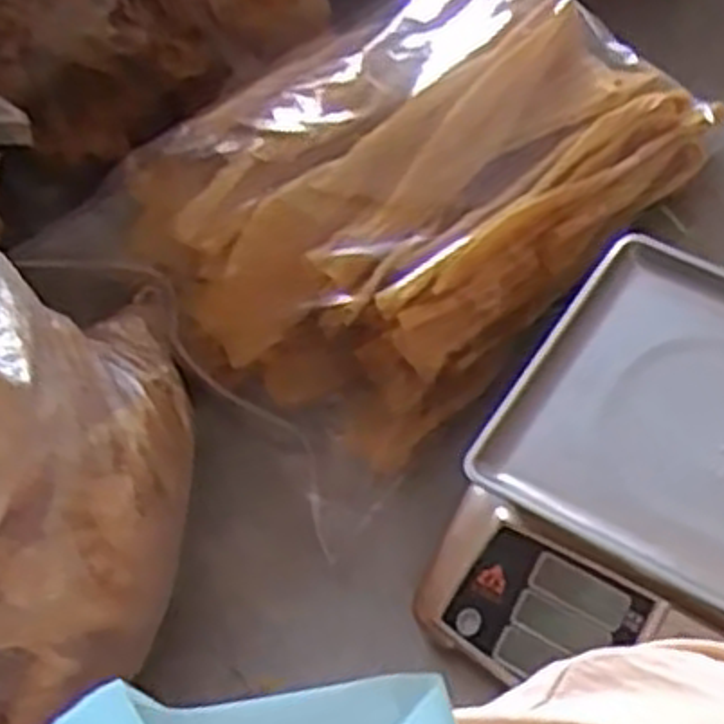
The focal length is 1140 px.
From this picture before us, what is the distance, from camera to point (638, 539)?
2.380ft

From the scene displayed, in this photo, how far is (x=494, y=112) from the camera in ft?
2.935

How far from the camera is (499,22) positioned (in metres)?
0.925

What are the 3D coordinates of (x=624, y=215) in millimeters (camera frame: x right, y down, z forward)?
(213, -119, 918)

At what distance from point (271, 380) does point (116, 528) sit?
0.216 m

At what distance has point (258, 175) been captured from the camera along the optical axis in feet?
2.894

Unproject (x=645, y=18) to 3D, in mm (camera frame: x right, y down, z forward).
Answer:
(278, -332, 1118)

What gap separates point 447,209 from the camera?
0.867 meters

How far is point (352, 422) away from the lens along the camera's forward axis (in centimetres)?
89.1

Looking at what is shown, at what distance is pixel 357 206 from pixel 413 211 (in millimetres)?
41

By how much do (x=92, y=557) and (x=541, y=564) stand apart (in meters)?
0.289

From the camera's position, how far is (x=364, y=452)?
0.880 meters

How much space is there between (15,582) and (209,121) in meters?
0.378

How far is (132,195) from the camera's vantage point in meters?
0.957

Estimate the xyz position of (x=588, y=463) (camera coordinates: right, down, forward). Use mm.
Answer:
(155, 70, 764)

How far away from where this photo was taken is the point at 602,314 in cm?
82.1
